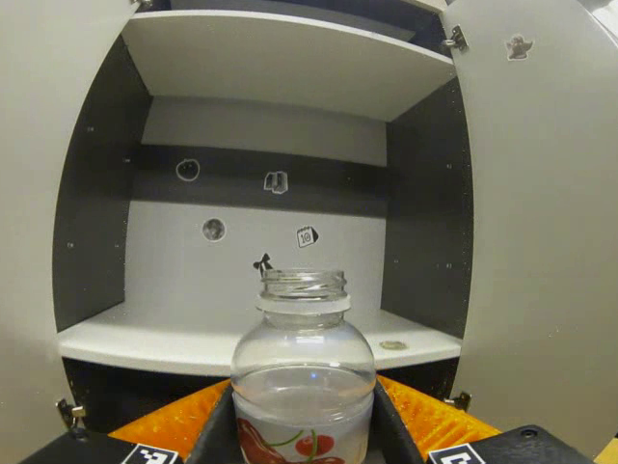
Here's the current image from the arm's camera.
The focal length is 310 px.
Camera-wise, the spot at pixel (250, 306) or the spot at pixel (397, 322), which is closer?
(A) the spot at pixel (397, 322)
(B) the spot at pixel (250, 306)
(A)

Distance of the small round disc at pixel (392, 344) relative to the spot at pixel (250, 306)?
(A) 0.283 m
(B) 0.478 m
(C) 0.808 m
(A)

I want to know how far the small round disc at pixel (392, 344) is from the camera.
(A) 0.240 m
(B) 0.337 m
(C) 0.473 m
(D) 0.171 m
(B)

